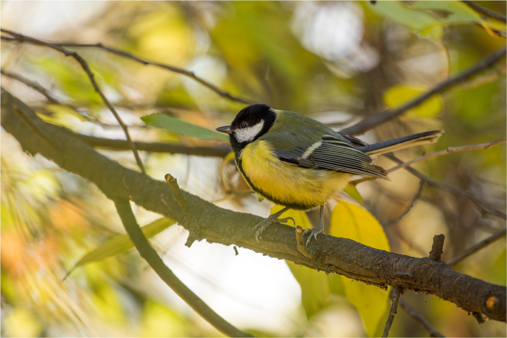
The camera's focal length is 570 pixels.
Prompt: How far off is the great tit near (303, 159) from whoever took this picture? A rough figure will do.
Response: Approximately 33 centimeters

